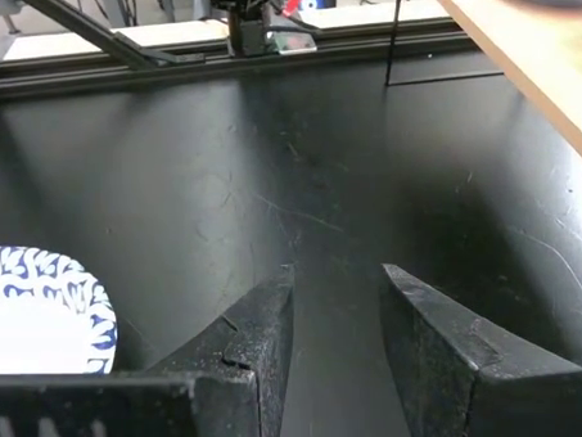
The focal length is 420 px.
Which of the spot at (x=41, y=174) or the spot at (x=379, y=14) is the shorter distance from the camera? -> The spot at (x=41, y=174)
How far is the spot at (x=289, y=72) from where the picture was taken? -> 0.554 m
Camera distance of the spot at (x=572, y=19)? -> 0.304 m
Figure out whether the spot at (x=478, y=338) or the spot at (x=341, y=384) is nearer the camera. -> The spot at (x=478, y=338)
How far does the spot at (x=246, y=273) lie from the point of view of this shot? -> 0.341 m
